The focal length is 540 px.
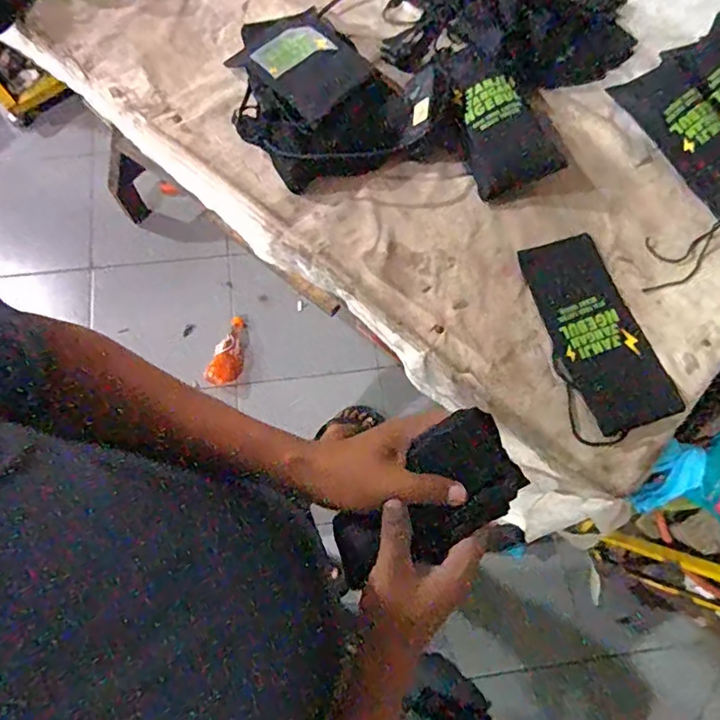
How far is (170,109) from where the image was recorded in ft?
2.18

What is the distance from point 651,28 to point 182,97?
23.39 inches

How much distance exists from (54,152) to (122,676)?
1.79 m

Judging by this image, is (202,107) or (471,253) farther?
(202,107)

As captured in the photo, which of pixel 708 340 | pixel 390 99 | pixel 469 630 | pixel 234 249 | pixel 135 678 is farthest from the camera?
pixel 234 249

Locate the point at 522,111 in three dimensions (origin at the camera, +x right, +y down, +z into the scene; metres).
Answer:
(0.185, -0.282, 0.614)

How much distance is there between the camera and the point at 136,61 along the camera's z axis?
688 millimetres

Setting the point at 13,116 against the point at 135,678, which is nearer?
the point at 135,678

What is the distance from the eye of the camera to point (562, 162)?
605 millimetres

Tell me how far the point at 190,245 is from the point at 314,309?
0.43 metres

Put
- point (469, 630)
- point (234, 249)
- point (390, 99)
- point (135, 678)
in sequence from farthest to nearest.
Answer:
1. point (234, 249)
2. point (469, 630)
3. point (390, 99)
4. point (135, 678)

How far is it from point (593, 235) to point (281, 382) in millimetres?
1077

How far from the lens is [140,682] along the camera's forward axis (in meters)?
0.35

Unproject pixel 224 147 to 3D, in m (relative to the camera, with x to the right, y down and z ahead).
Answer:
(-0.163, -0.255, 0.650)

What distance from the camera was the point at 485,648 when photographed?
1.32 metres

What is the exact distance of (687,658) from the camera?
51.19 inches

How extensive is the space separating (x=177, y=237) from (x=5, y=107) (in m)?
0.68

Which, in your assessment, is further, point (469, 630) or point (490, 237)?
point (469, 630)

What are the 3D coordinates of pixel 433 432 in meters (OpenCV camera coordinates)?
(0.052, 0.051, 0.383)

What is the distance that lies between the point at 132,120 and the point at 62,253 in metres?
1.16

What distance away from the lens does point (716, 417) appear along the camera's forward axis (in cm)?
75.1

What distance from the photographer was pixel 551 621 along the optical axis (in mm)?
1399

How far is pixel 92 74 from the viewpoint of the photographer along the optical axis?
0.69 meters
